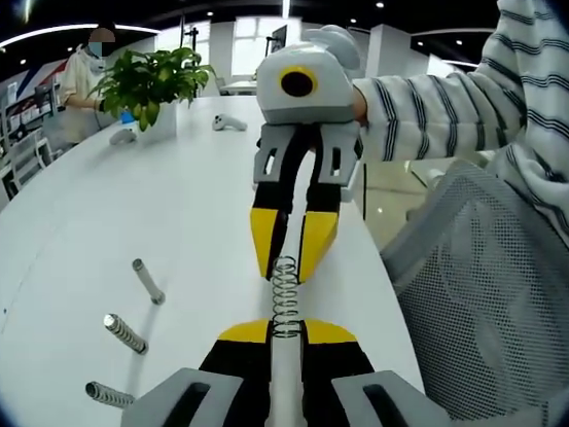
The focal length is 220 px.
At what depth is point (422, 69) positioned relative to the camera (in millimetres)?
3581

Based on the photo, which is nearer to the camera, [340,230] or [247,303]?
[247,303]

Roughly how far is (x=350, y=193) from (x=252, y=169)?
0.324 m

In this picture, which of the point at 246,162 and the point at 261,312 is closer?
the point at 261,312

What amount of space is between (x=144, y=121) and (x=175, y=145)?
128mm

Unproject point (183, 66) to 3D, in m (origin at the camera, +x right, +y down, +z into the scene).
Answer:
(-0.300, -0.434, 0.483)

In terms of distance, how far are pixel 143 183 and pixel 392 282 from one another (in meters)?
0.479

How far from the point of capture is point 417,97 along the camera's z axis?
0.215 meters

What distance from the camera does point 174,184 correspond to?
378mm

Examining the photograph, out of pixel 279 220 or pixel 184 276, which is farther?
pixel 184 276

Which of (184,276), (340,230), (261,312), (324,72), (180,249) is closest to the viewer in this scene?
(324,72)

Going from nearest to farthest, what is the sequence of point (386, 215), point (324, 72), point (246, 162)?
point (324, 72), point (246, 162), point (386, 215)

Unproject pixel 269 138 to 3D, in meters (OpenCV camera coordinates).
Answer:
(-0.014, -0.065, 0.179)

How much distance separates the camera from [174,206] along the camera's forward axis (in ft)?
1.062

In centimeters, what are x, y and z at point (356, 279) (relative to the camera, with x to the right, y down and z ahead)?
(8.3, 7.6, 23.3)

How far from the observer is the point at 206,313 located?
0.613 feet

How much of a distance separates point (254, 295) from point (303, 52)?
0.218m

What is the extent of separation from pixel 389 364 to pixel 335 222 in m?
0.148

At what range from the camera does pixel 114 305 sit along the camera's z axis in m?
0.171

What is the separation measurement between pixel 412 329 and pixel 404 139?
244 millimetres

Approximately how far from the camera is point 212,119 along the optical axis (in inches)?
32.32

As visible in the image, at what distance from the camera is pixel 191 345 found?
157 mm

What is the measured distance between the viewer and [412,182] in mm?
2469
